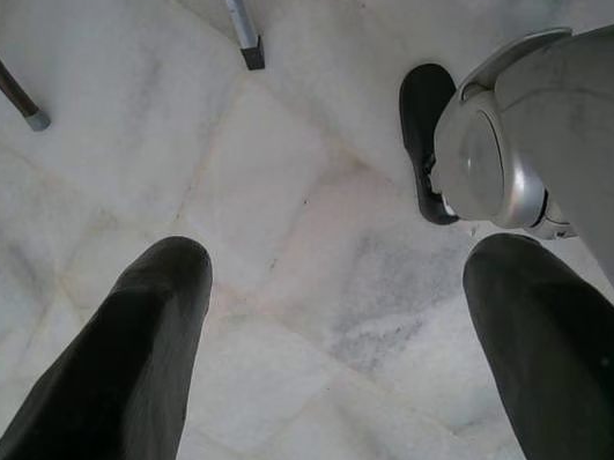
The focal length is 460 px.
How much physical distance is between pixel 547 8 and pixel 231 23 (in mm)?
363

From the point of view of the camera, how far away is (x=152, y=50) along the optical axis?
574mm

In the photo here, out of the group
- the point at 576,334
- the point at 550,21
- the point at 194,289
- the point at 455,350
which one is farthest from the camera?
the point at 455,350

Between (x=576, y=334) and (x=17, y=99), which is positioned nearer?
(x=576, y=334)

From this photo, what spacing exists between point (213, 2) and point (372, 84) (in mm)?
214

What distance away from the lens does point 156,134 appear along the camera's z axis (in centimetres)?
59.7

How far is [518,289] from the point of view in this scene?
0.080 metres

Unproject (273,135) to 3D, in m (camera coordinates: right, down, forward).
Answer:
(-0.041, -0.119, 0.586)

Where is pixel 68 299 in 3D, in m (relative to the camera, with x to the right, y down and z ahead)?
(-0.344, 0.101, 0.664)

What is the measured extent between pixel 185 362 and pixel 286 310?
0.559 metres

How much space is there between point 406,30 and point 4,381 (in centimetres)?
77.0

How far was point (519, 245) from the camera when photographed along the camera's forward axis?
0.305 feet

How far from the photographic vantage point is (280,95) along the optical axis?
0.574 m

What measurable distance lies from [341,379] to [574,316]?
24.19 inches

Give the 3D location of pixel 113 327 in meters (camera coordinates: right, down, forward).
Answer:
(-0.028, 0.014, 0.066)

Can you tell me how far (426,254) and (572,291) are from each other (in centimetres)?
54.0

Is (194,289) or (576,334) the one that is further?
(194,289)

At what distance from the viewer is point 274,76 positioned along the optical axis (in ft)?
1.869

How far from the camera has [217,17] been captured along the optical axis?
1.834 ft

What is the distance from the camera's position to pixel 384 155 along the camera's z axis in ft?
1.903

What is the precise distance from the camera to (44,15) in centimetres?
57.4

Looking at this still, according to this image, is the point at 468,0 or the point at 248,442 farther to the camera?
the point at 248,442

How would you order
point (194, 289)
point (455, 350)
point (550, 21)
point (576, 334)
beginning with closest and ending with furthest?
point (576, 334) → point (194, 289) → point (550, 21) → point (455, 350)
